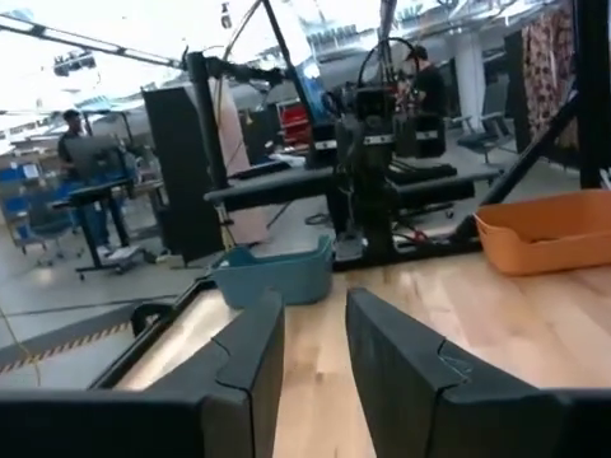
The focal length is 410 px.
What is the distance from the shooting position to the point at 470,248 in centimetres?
74.6

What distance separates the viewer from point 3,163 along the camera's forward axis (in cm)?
483.9

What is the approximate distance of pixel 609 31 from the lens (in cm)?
63.6

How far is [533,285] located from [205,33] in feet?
15.18

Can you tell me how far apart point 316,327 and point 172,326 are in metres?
0.26

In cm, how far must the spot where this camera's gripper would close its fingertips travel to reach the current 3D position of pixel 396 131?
49.5

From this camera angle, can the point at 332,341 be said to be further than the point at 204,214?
No

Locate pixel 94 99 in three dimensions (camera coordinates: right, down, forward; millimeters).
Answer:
(-2555, -1568, 4830)

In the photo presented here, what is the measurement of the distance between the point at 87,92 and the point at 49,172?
1.10m

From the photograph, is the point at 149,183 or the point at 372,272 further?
the point at 149,183

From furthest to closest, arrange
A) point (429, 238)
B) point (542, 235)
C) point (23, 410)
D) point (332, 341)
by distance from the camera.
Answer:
1. point (429, 238)
2. point (542, 235)
3. point (332, 341)
4. point (23, 410)

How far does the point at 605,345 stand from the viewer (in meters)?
0.43

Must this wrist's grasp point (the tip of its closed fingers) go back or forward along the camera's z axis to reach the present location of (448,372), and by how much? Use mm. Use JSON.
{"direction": "back", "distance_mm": 45}

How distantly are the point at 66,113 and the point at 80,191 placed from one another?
1189mm

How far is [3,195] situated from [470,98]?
5.68m

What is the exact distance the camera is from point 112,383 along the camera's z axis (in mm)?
529

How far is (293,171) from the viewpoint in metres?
1.28

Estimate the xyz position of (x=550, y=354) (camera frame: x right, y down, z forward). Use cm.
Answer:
(24.9, 12.8, 43.3)

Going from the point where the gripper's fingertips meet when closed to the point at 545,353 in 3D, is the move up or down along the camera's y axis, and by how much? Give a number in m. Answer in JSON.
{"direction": "down", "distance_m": 0.107}

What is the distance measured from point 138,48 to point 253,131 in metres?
1.57

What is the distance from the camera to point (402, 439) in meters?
0.07

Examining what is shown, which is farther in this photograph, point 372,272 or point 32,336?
point 32,336

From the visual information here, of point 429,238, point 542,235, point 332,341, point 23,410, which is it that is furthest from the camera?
point 429,238

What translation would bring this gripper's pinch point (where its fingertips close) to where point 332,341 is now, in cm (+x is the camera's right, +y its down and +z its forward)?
(3.2, 12.7, 43.1)

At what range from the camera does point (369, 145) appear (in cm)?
59.1

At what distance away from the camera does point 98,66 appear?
15.520 feet

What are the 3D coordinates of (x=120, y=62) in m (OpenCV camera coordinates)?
(-2.200, -1.973, 4.750)
